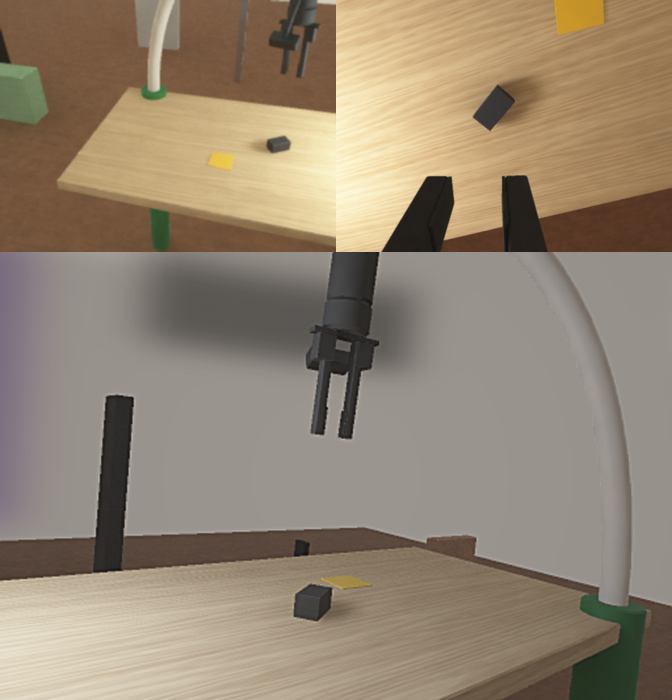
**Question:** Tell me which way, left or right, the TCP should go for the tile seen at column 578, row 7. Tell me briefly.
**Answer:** Right, as far as I can tell.

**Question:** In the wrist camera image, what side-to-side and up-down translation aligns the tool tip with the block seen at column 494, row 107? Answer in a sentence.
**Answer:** Move the gripper 0.007 metres right and 0.002 metres up.

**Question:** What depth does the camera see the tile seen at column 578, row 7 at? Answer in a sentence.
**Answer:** It's about 0.269 metres away.

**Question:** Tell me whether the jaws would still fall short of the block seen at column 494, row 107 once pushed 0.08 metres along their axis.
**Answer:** Yep

